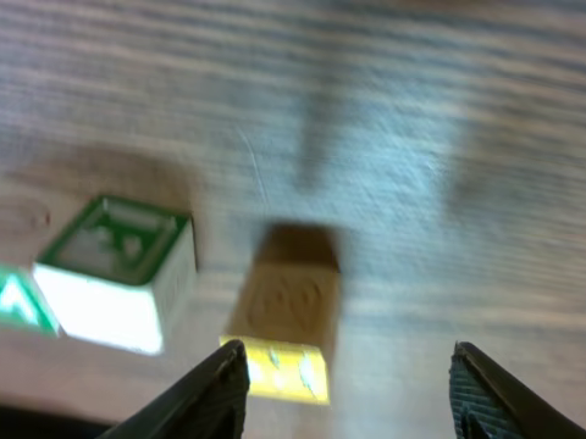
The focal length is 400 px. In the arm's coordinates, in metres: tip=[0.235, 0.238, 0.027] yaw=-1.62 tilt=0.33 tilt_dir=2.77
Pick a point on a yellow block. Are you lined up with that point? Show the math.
Yellow block: at (286, 366)
Where the gripper would land: (359, 252)
Gap right in the image ≈ -0.017 m
Gap up in the image ≈ -0.015 m
Image right, in the arm's axes = (cos(yaw), sin(yaw)) = (cos(-1.62), sin(-1.62)) = (-0.049, -0.999)
Image up, in the arm's axes = (-sin(yaw), cos(yaw)) = (0.999, -0.049)
Move = gap right * image right + gap up * image up = -0.017 * (-0.049, -0.999) + (-0.015) * (0.999, -0.049) = (-0.014, 0.018) m
Target = tip + move = (0.235, 0.238) + (-0.014, 0.018) = (0.221, 0.256) m
Length of the move = sqrt((-0.014)^2 + 0.018^2) = 0.023 m
Lined up (within 0.02 m)? 0.023 >= 0.02, so no
